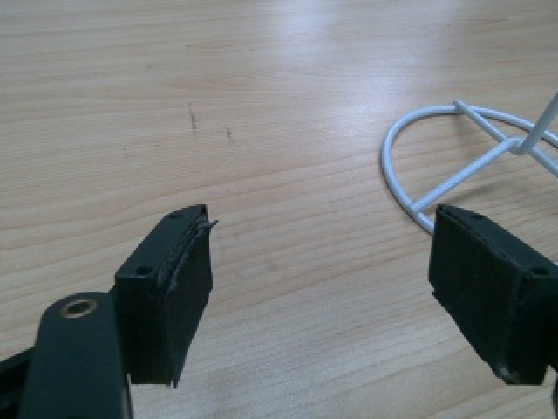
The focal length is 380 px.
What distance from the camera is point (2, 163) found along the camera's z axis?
0.217 metres

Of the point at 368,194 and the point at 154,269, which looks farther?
the point at 368,194

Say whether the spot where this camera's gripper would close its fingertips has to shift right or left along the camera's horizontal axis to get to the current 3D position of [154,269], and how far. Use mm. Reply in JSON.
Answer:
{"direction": "left", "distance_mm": 33}

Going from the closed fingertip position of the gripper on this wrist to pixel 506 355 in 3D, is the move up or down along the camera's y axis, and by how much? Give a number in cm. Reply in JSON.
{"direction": "down", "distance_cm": 2.1}

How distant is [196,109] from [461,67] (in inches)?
8.82

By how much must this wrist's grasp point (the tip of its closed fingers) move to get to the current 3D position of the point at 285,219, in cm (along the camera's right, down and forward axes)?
(-0.7, -0.2, 8.8)

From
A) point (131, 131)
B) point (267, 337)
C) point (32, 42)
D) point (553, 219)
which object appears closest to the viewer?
point (267, 337)

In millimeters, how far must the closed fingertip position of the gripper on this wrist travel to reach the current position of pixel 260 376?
71

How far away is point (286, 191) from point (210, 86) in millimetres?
115

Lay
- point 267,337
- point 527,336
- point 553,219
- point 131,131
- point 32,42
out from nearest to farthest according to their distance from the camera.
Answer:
point 527,336 < point 267,337 < point 553,219 < point 131,131 < point 32,42

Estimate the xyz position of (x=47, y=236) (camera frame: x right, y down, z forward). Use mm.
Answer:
(-114, 13, 187)

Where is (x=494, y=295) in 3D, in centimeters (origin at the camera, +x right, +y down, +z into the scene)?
(4.4, 1.7, 7.6)

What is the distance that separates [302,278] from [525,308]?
0.116 m

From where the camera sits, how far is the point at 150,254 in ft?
0.251

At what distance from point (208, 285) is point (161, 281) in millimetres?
33

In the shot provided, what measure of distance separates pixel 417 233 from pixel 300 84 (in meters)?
0.148

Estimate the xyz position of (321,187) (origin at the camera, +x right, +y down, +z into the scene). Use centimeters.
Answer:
(2.4, -1.3, 21.7)

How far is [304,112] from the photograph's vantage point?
26.3 centimetres

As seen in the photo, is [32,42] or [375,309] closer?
[375,309]

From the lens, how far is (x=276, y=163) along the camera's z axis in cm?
22.9

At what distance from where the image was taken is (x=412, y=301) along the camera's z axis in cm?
17.4

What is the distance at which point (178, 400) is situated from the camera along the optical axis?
143mm

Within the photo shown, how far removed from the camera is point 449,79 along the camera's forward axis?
30.2 cm

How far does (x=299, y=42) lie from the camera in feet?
1.075

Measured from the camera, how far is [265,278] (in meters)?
0.178

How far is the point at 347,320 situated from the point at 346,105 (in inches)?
6.38

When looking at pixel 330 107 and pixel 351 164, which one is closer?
pixel 351 164
